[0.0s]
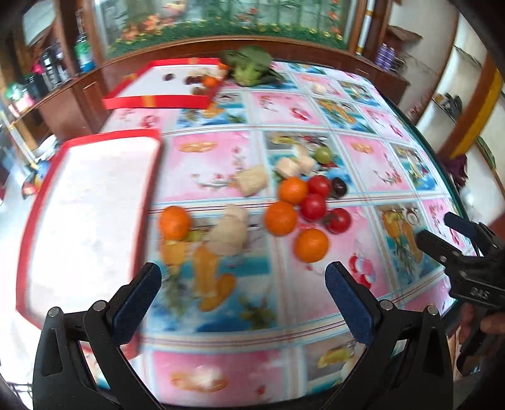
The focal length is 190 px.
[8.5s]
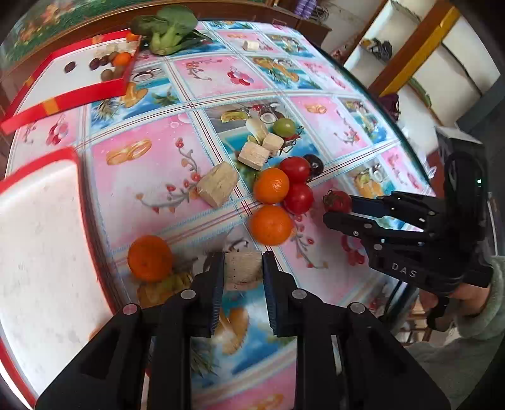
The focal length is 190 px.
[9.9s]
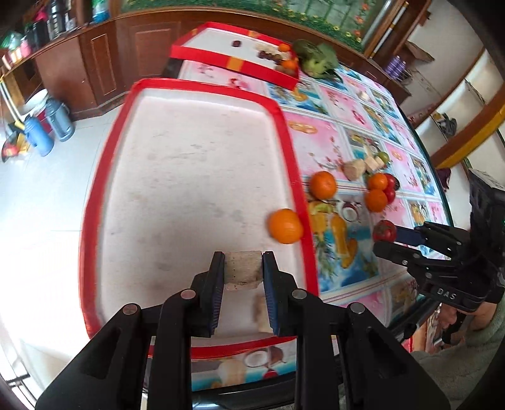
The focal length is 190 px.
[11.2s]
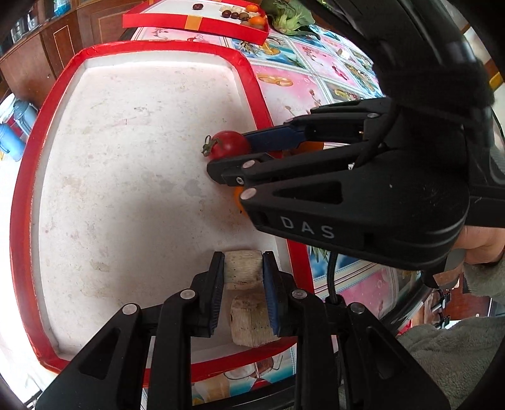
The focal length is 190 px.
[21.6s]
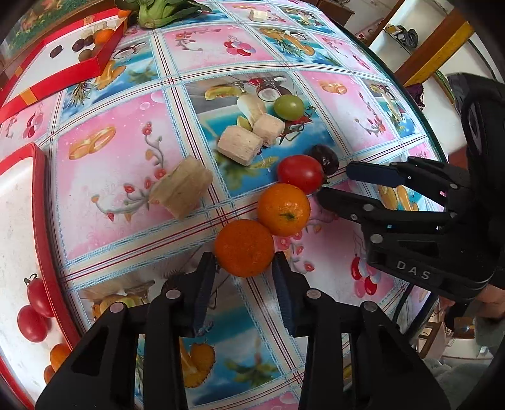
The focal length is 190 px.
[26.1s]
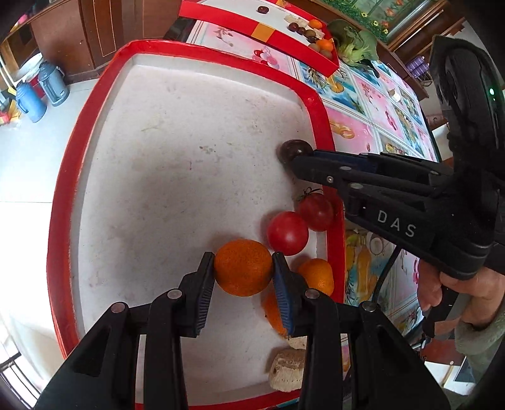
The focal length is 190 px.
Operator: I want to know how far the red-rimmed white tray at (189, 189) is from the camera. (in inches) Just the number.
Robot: 5.2
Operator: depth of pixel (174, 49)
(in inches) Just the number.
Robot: 4.9
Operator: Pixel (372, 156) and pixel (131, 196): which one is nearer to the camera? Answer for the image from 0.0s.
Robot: pixel (131, 196)
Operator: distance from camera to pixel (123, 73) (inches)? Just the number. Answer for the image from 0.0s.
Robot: 34.7
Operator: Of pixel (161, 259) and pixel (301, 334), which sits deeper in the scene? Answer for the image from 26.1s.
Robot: pixel (161, 259)
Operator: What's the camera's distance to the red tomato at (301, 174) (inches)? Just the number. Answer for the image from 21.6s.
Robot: 5.1
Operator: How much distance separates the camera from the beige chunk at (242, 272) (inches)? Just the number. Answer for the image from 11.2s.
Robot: 4.3
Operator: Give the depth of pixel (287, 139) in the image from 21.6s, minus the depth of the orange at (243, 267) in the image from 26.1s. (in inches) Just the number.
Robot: 2.5
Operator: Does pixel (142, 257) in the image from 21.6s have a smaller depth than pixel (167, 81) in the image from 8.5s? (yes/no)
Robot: yes
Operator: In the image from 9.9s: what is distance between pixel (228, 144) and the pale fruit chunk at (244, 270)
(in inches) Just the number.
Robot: 6.4
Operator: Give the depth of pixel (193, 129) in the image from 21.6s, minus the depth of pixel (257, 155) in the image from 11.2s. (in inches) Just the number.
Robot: 1.8
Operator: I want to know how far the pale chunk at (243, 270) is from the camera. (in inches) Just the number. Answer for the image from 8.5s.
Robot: 4.3
